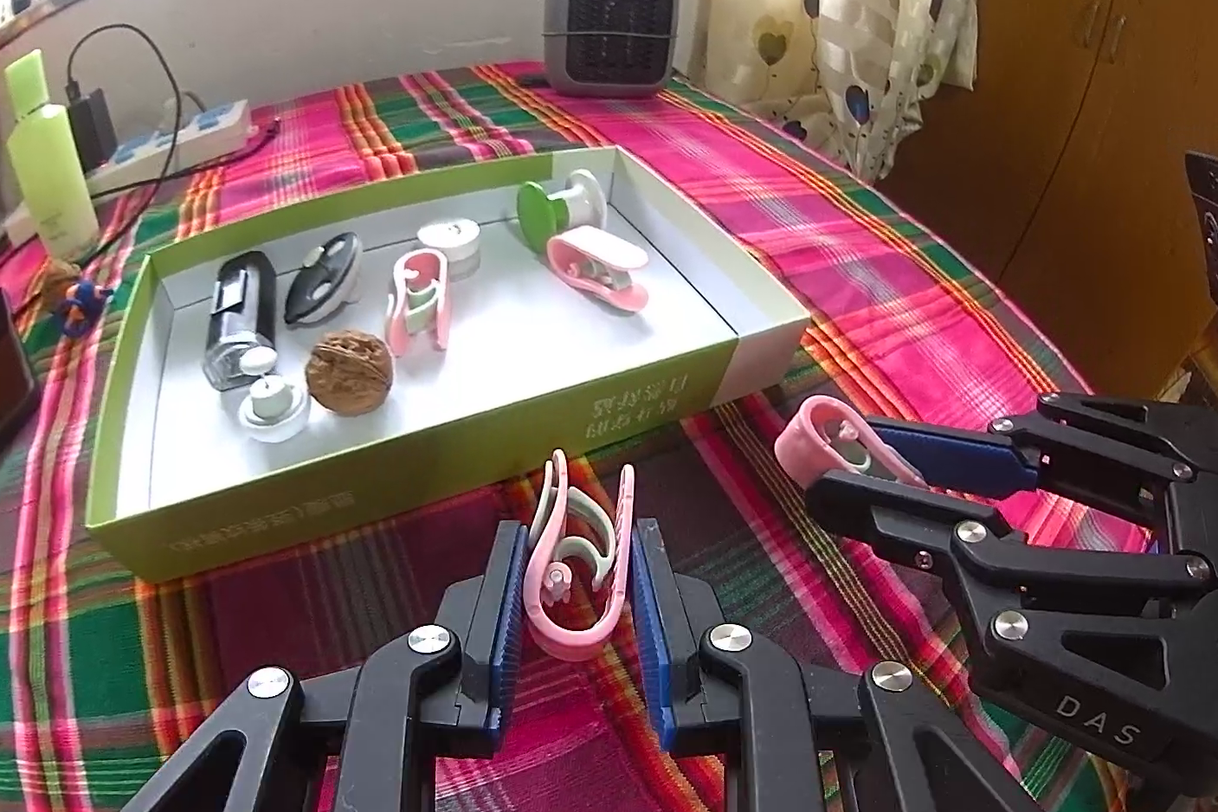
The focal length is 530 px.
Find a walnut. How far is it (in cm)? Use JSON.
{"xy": [351, 364], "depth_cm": 15.8}
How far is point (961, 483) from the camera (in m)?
0.122
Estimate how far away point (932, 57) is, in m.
0.636
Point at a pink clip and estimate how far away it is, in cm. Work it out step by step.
Location: (592, 259)
Edge pixels: (588, 291), (614, 236)
Size in the image = sqrt((614 - 588)^2 + (291 - 236)^2) = 61 px
True size: about 2.5 cm
Distance = focal length * true size / size in the image = 530 * 2.5 / 61 = 21.7 cm
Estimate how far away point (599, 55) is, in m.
0.383
